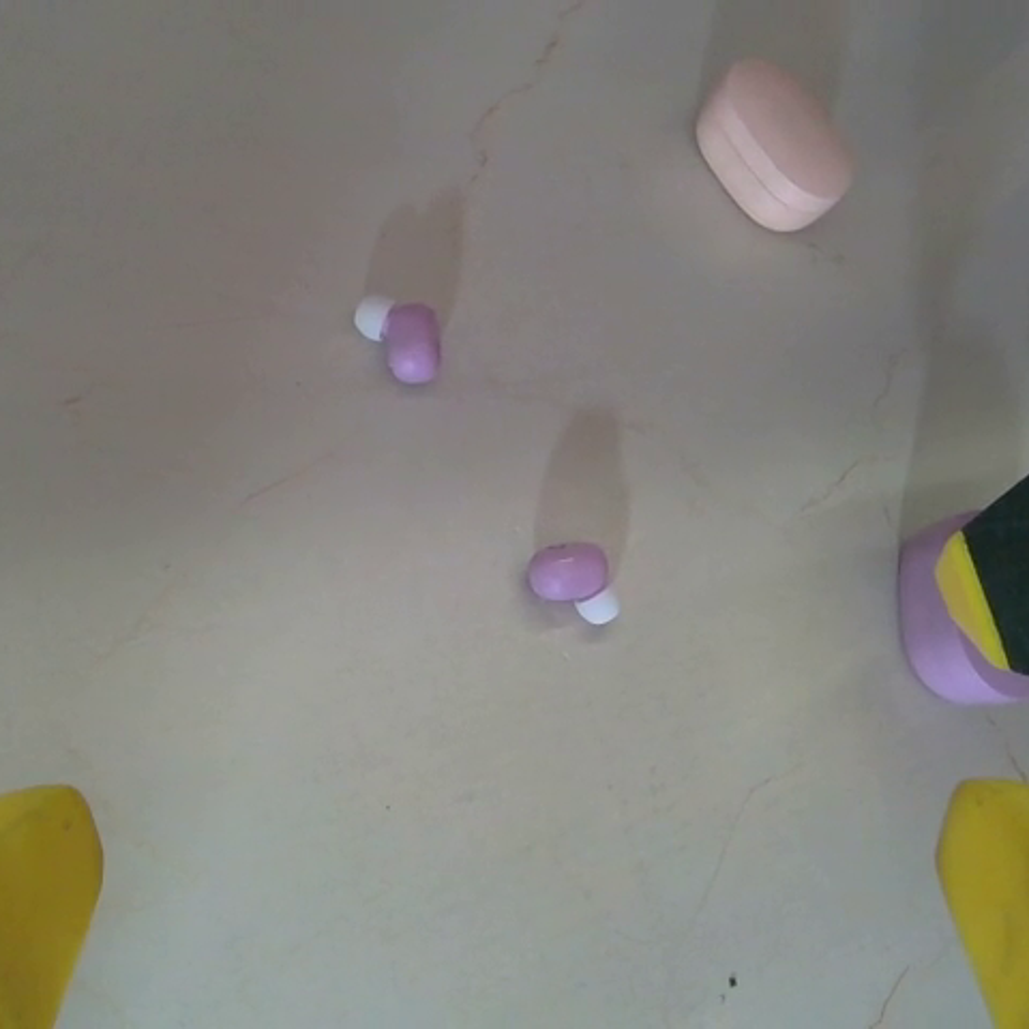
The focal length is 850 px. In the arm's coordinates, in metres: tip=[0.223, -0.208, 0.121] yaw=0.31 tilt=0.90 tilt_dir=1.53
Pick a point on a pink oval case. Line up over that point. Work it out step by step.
Pink oval case: at (772, 144)
Going straight down, the gripper lands at: (325, 835)
Gap right in the picture ≈ 0.128 m
Gap up in the picture ≈ 0.215 m
Picture right, in the arm's axes = (cos(yaw), sin(yaw)) = (cos(0.31), sin(0.31)) = (0.952, 0.305)
Picture up, in the arm's axes = (-sin(yaw), cos(yaw)) = (-0.305, 0.952)
Move = gap right × picture right + gap up × picture up = 0.128 × (0.952, 0.305) + 0.215 × (-0.305, 0.952) = (0.056, 0.244) m
Goal = tip + move = (0.223, -0.208) + (0.056, 0.244) = (0.279, 0.036) m
Distance to move = √(0.056² + 0.244²) = 0.250 m
Already lined up (within 0.02 m)? 0.250 ≥ 0.02, so no
